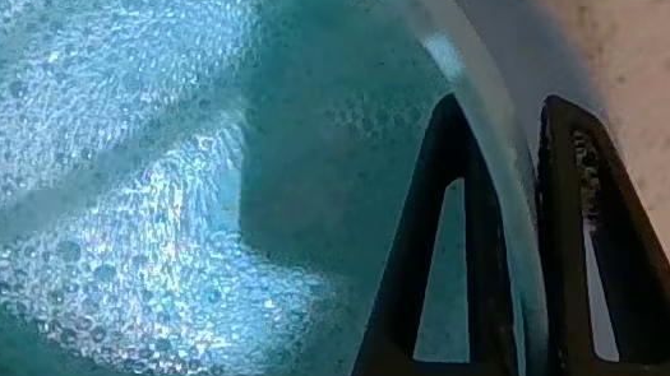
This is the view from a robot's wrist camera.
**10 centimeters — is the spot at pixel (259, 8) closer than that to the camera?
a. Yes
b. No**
b. No

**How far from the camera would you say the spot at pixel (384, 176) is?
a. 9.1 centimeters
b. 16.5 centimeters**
b. 16.5 centimeters

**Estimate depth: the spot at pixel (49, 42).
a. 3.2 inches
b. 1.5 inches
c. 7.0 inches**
c. 7.0 inches

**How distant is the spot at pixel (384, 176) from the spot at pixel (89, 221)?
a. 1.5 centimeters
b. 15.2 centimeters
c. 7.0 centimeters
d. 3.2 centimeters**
c. 7.0 centimeters

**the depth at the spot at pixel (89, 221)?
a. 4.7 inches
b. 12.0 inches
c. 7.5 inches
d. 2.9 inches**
c. 7.5 inches

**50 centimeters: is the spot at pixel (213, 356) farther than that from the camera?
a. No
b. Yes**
a. No

